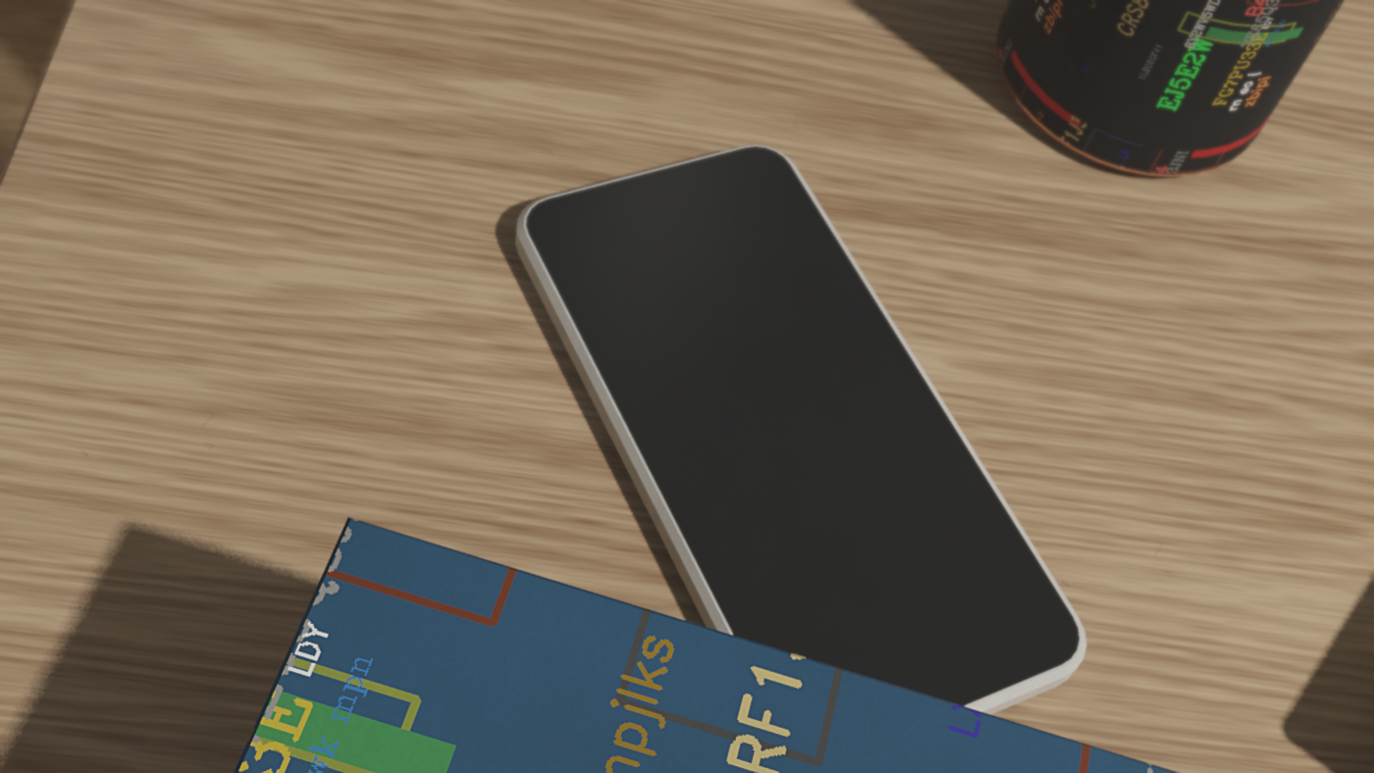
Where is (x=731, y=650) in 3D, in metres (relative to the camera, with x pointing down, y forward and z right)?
(0.042, 0.260, 0.007)

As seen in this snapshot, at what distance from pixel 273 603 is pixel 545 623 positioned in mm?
84

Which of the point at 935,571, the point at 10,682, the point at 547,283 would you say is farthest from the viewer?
the point at 547,283

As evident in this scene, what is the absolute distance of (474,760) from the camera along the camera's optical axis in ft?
0.798

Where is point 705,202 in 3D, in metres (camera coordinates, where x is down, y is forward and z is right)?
(-0.043, 0.381, 0.004)

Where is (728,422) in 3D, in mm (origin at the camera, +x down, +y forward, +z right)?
(8, 347, 9)

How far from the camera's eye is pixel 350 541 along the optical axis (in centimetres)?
26.0

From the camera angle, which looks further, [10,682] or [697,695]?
[10,682]

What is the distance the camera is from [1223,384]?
384mm

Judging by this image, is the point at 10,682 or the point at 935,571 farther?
the point at 935,571

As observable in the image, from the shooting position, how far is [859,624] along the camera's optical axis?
12.80 inches

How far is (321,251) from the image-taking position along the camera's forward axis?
0.366 meters

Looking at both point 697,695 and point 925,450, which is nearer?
point 697,695

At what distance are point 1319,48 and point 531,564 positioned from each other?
27.7cm

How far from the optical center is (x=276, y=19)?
1.325ft

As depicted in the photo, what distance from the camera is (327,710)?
0.801 feet

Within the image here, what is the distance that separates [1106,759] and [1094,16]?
7.73 inches

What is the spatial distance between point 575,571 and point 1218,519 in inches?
5.70

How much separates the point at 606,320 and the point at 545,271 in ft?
0.061

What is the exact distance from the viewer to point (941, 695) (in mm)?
319

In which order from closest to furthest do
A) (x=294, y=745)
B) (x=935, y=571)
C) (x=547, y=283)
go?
(x=294, y=745), (x=935, y=571), (x=547, y=283)

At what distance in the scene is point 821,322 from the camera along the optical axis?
36.6cm

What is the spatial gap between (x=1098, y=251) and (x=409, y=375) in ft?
0.564
